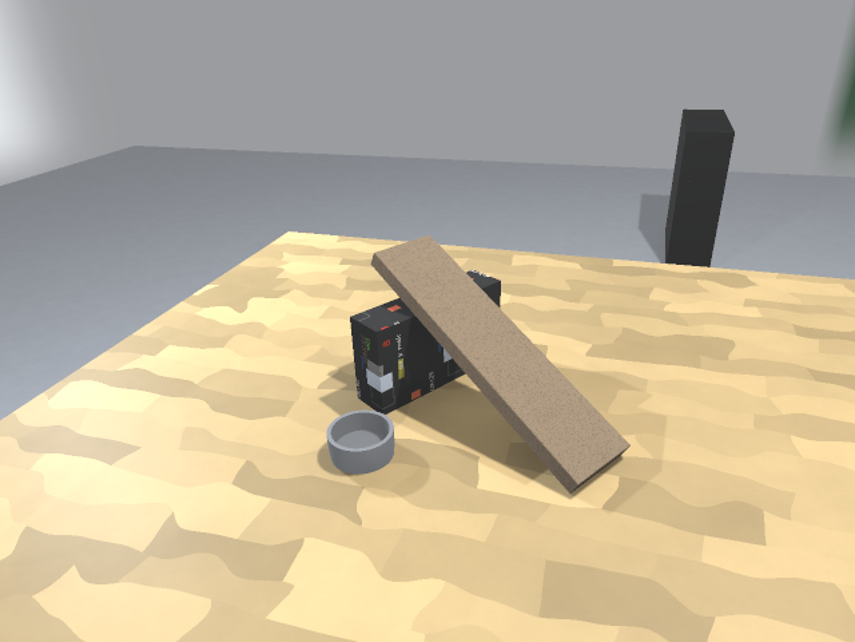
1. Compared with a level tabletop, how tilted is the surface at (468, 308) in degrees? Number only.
26
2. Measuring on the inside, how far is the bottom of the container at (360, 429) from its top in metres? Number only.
0.015
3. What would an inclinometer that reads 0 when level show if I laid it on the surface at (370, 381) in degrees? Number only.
90
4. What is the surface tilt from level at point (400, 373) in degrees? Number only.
90
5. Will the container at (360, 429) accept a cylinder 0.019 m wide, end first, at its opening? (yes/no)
Yes
